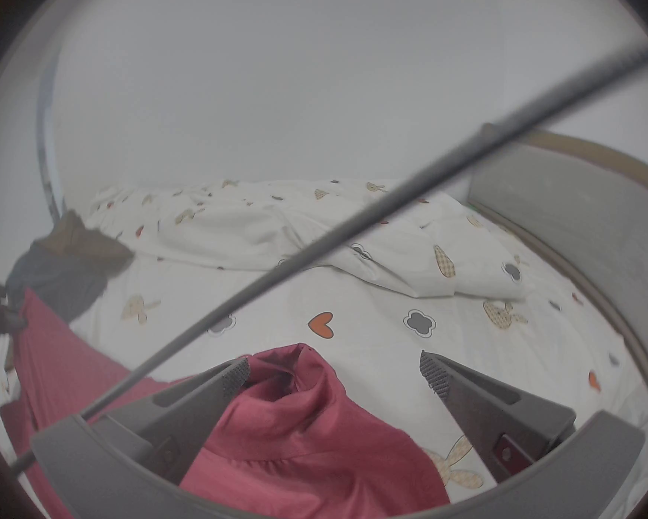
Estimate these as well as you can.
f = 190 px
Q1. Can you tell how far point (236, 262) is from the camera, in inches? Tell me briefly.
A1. In camera coordinates, point (236, 262) has a depth of 14.1 in.

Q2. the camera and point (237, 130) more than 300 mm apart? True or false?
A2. true

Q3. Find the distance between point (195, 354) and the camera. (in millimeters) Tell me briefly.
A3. The range from the camera to point (195, 354) is 200 mm.

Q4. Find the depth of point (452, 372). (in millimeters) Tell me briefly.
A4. Seen from the camera, point (452, 372) lies at a depth of 62 mm.

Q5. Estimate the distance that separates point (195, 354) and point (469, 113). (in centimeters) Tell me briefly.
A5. Measured point to point, point (195, 354) and point (469, 113) are 122.5 cm apart.

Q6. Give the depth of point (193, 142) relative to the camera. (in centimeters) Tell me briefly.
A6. Point (193, 142) appears at a camera distance of 68.5 cm.

